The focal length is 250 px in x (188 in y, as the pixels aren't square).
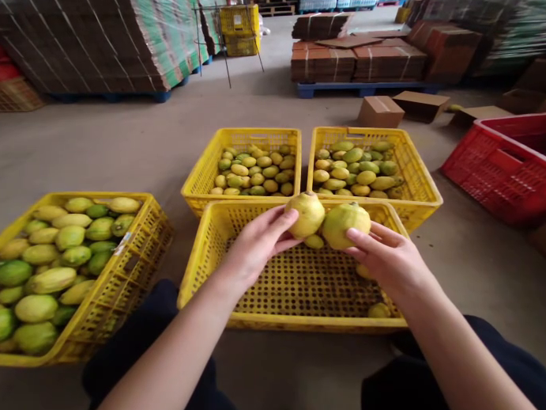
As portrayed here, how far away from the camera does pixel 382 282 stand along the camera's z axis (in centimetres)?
30.7

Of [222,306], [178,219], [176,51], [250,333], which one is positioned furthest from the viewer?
[176,51]

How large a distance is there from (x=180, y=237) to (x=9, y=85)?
2137 millimetres

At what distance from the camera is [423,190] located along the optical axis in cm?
79.1

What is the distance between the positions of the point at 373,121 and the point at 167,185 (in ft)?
3.652

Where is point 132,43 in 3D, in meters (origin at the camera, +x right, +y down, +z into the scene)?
(-0.845, -1.288, 1.283)

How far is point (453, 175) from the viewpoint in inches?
44.48

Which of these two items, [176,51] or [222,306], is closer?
[222,306]

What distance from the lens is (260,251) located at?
0.278 meters

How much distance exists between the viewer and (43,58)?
136.5cm

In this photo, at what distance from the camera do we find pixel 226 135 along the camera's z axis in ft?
3.268

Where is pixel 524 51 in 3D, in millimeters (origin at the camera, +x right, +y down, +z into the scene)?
(1688, -1370, 1617)

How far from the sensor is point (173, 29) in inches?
59.70

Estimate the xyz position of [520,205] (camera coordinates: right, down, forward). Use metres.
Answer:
(0.854, -0.007, 0.941)

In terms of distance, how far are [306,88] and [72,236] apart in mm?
1703

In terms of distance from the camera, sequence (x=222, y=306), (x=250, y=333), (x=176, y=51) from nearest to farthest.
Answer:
(x=222, y=306) < (x=250, y=333) < (x=176, y=51)

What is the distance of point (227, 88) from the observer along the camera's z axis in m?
1.847

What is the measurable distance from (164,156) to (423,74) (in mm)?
1792

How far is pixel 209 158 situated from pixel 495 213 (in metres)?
1.132

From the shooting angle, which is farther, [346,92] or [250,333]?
[346,92]

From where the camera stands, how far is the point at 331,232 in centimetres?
31.2

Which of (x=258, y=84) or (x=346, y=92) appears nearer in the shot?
(x=346, y=92)

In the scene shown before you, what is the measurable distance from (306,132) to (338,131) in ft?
1.375
